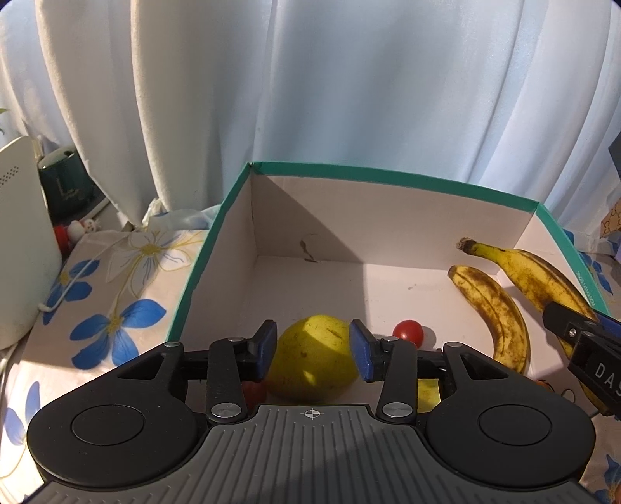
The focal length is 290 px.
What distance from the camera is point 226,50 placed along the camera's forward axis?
254mm

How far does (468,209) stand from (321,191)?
13.8cm

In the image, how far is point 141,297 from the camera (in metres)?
0.25

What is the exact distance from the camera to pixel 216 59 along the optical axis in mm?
259

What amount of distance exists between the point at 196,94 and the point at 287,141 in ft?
0.42

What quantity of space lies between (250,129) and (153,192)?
16.8 centimetres

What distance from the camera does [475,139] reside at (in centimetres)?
34.0

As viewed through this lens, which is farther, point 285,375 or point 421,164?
point 421,164

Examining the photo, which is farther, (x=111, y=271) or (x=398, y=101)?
(x=398, y=101)

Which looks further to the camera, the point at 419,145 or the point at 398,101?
the point at 419,145

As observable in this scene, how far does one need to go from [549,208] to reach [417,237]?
382 millimetres

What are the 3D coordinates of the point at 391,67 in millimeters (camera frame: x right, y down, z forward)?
(94, -218, 275)

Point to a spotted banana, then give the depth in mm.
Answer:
[493,310], 226 mm

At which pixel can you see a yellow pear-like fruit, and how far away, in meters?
(312, 360), 0.165 meters

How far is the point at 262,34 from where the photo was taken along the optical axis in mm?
240

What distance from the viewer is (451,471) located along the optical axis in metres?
0.04

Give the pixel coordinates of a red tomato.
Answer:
(254, 391)

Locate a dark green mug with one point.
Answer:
[64, 186]

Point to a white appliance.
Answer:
[19,240]

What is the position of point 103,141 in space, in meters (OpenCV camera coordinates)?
(-0.270, -0.149, 0.284)

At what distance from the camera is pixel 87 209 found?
34.5 centimetres

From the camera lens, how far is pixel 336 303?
26.0cm
